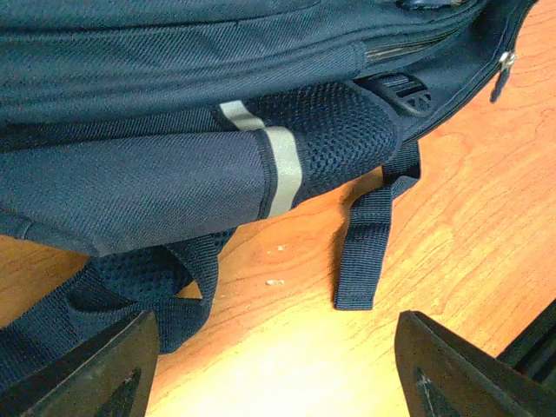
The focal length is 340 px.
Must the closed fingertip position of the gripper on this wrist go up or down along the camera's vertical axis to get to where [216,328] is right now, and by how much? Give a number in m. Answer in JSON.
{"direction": "down", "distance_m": 0.026}

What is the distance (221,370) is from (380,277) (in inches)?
4.21

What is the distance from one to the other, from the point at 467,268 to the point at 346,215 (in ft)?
0.321

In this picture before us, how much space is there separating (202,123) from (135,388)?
3.23 inches

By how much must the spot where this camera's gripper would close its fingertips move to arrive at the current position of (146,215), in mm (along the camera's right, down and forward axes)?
(-37, -33, 0)

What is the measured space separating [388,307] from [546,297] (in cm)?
14.0

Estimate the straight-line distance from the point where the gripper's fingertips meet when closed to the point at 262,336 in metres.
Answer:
0.089

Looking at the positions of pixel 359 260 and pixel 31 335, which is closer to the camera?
pixel 31 335

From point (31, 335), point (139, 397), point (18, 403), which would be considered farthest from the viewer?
point (31, 335)

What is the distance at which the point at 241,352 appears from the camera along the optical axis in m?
0.173

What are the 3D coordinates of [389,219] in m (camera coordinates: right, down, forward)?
(0.067, 0.005, 0.199)

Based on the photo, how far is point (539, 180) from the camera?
279mm

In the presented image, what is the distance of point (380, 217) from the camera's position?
19.9 cm

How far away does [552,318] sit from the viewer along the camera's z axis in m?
0.245

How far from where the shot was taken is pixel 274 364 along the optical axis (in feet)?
0.578

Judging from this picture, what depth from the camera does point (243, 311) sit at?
0.178 m

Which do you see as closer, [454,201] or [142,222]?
[142,222]

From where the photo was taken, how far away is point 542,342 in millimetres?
236

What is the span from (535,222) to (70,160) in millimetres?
315

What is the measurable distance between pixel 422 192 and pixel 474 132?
8.1 cm

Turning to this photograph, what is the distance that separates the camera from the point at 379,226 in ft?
0.645

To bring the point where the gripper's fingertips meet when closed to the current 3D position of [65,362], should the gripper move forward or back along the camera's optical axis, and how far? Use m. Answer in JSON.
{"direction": "back", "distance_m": 0.032}

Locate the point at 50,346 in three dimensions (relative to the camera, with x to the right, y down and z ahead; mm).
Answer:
(-93, 57, 140)

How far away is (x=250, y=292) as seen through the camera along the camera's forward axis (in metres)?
0.182

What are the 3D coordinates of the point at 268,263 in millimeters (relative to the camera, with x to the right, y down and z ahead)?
(-3, 30, 189)

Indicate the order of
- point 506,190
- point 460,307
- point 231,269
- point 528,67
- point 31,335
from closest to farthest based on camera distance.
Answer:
point 31,335, point 231,269, point 460,307, point 506,190, point 528,67

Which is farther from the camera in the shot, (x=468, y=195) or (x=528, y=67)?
(x=528, y=67)
